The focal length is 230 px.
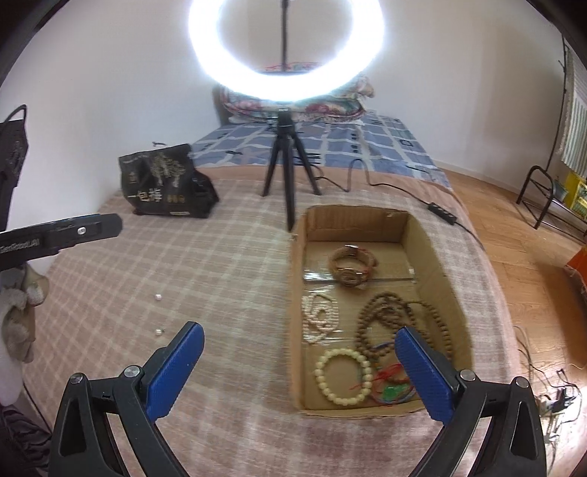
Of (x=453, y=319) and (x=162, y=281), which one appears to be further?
(x=162, y=281)

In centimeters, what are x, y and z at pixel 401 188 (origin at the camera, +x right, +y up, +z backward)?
(25.2, 12.1, -49.0)

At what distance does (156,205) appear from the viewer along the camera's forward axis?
0.434 meters

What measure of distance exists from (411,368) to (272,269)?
0.842 feet

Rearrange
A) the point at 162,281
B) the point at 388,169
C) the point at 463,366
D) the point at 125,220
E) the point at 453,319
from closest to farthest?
1. the point at 463,366
2. the point at 453,319
3. the point at 162,281
4. the point at 125,220
5. the point at 388,169

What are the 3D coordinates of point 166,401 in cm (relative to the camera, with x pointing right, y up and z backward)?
(-4.8, -5.8, -5.9)

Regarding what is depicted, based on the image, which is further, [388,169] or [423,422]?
[388,169]

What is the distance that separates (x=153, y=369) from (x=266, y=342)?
0.621 feet

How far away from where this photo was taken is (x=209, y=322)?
25.8 cm

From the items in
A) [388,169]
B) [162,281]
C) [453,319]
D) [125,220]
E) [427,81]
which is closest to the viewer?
[453,319]

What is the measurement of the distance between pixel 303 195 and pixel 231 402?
0.394m

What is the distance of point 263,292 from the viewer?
0.291 metres

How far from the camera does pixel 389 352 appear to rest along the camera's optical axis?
0.659 ft

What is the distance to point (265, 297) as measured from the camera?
285 mm

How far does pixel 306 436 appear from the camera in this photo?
158 mm

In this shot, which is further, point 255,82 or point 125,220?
point 125,220

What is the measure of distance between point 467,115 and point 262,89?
5.401ft

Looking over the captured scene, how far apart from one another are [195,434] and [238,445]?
48 millimetres

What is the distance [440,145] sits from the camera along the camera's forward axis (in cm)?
133.4

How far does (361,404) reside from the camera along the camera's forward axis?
175 mm

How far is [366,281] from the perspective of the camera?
0.952 feet

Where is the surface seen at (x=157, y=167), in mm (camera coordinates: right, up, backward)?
(-271, 146, -387)

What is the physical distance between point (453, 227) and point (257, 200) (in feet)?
1.332
